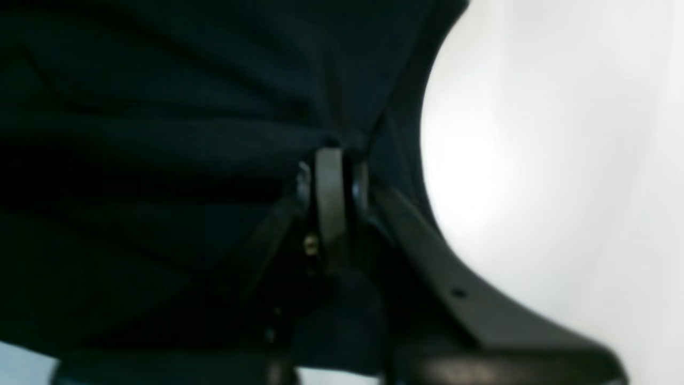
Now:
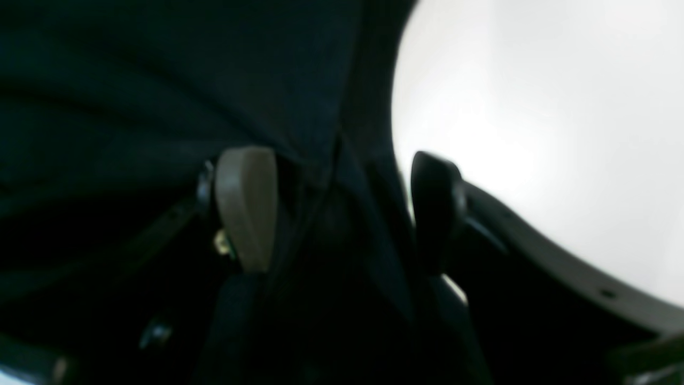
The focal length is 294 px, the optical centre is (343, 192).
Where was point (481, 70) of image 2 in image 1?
[500, 76]
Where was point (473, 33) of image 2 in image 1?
[498, 47]
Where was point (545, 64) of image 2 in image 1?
[545, 81]
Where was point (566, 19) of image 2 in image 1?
[563, 51]
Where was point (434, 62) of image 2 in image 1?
[466, 63]
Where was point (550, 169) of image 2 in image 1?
[537, 161]
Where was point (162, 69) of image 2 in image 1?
[257, 19]
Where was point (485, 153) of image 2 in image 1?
[493, 140]
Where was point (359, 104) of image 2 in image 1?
[412, 81]
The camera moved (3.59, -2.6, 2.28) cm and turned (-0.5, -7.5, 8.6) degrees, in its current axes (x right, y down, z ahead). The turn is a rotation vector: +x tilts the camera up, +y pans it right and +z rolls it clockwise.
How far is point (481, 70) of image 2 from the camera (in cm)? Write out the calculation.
In image 1: (500, 76)
Lens distortion: small
Without the rotation = (500, 76) rotated by (0.5, 7.5, -8.6) degrees = (532, 36)
Disparity in x = 532 - 481 = 51 px
Pixels from centre = 532 - 343 = 189 px
Depth = (focal length · move right - pixels from centre · move ahead) / disparity = (294 · 3.59 - 189 · 2.28) / 51 = (1055.46 - 430.92) / 51 = 624.54 / 51 = 12.2 cm
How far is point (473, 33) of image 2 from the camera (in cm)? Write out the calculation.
In image 1: (498, 47)
Lens distortion: small
Without the rotation = (498, 47) rotated by (0.5, 7.5, -8.6) degrees = (525, 6)
Disparity in x = 525 - 473 = 52 px
Pixels from centre = 525 - 343 = 182 px
Depth = (focal length · move right - pixels from centre · move ahead) / disparity = (294 · 3.59 - 182 · 2.28) / 52 = (1055.46 - 414.96) / 52 = 640.5 / 52 = 12.3 cm
